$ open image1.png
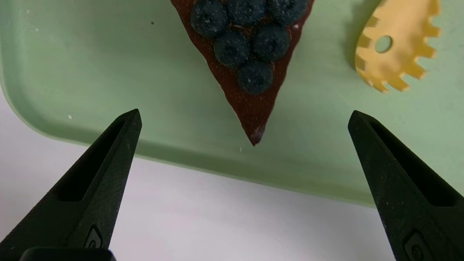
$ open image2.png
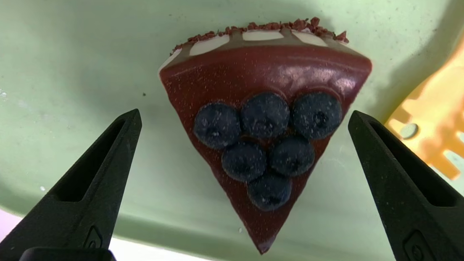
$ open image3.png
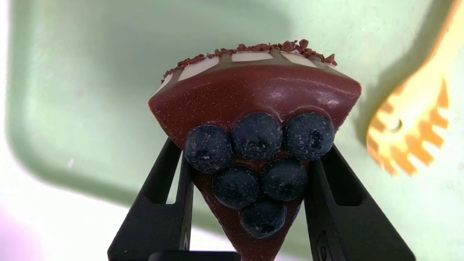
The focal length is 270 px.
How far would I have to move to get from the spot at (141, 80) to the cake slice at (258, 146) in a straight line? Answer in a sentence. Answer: The actual distance between the spot at (141, 80) and the cake slice at (258, 146) is close to 100 mm.
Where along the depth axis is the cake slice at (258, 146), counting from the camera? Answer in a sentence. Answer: Looking through the camera, the cake slice at (258, 146) is about 91 mm away.
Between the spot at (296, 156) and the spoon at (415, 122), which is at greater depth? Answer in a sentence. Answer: For the spot at (296, 156) versus the spoon at (415, 122), the deeper object is the spoon at (415, 122).
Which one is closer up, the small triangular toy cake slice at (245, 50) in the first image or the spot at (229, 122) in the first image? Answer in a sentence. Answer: Comparing the small triangular toy cake slice at (245, 50) in the first image with the spot at (229, 122) in the first image, the nearer to the camera is the small triangular toy cake slice at (245, 50) in the first image.
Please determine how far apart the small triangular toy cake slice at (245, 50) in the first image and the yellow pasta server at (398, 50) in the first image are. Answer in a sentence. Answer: Going straight from the small triangular toy cake slice at (245, 50) in the first image to the yellow pasta server at (398, 50) in the first image covers 98 mm.
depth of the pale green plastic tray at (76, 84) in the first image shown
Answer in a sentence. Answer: Seen from the camera, the pale green plastic tray at (76, 84) in the first image shown lies at a depth of 177 mm.
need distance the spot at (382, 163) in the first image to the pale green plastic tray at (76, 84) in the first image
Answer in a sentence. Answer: The distance of the spot at (382, 163) in the first image from the pale green plastic tray at (76, 84) in the first image is about 181 mm.
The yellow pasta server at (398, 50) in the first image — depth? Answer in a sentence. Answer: Seen from the camera, the yellow pasta server at (398, 50) in the first image lies at a depth of 157 mm.
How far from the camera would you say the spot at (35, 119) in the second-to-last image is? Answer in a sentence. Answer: The range from the camera to the spot at (35, 119) in the second-to-last image is 141 mm.
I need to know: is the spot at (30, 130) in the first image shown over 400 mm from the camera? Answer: No
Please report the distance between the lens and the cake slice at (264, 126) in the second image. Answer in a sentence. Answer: The depth of the cake slice at (264, 126) in the second image is 87 mm.
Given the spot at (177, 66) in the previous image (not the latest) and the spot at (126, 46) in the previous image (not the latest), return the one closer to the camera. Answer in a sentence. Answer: Measured from the camera, the closer of the spot at (177, 66) in the previous image (not the latest) and the spot at (126, 46) in the previous image (not the latest) is the spot at (177, 66) in the previous image (not the latest).
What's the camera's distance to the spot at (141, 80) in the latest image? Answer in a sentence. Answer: The estimated depth of the spot at (141, 80) in the latest image from the camera is 160 mm.
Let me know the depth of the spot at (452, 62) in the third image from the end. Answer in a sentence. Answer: The camera is separated from the spot at (452, 62) in the third image from the end by 164 mm.
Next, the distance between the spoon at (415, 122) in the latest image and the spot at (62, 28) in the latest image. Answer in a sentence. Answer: The segment joining the spoon at (415, 122) in the latest image and the spot at (62, 28) in the latest image has a length of 209 mm.
